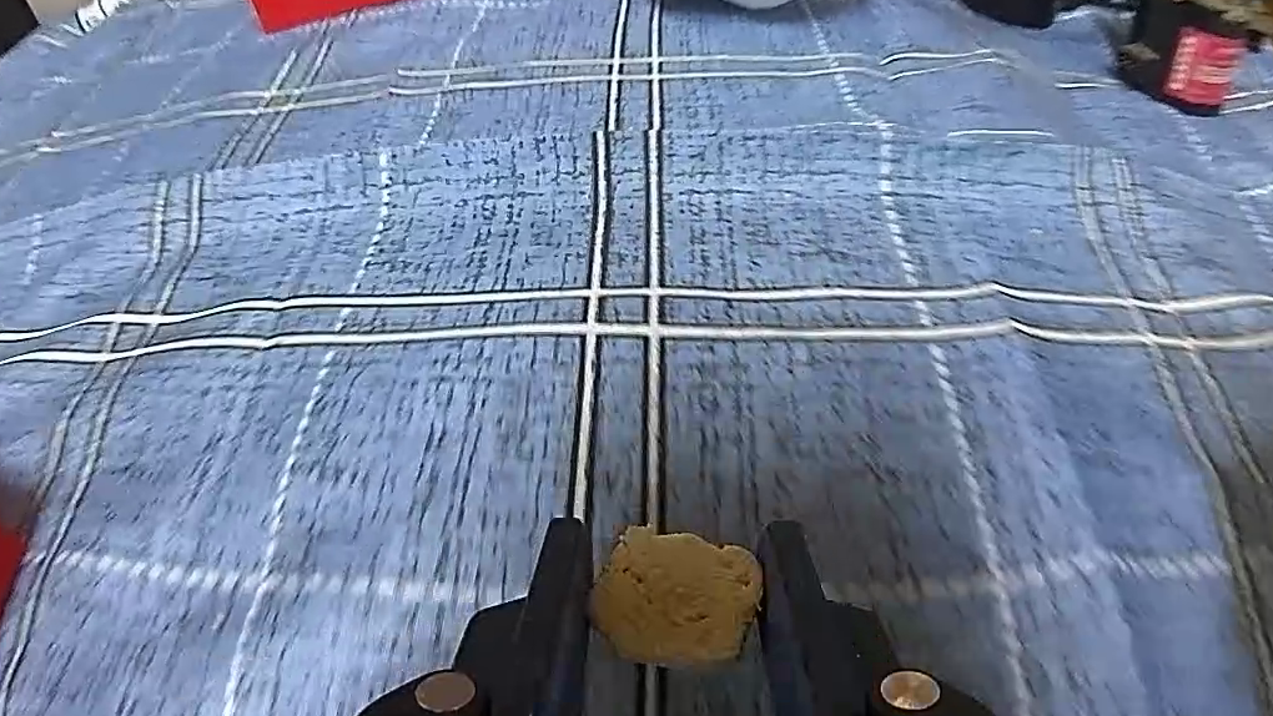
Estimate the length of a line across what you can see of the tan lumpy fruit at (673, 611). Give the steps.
Real size ≈ 2.0 cm
Edge pixels: (662, 666), (689, 532)
Apparent size = sqrt((689 - 662)^2 + (666 - 532)^2) = 137 px
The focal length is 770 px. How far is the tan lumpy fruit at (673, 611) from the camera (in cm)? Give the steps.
Depth = focal length * real size / apparent size = 770 * 2.0 / 137 = 11.2 cm
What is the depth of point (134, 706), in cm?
12.3
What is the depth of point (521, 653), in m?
0.085
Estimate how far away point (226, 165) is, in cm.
25.7
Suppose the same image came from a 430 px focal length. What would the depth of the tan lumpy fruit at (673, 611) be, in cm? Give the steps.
Depth = focal length * real size / apparent size = 430 * 2.0 / 137 = 6.3 cm
